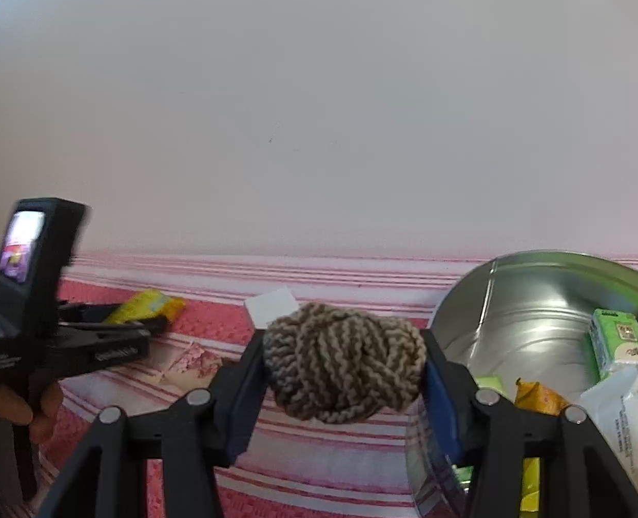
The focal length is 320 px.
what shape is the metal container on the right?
it's round with an open top.
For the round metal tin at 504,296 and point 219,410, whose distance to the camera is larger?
round metal tin at 504,296
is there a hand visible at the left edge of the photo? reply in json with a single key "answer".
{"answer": "yes"}
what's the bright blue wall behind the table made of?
the wall isn't blue, it's plain pale grey-white
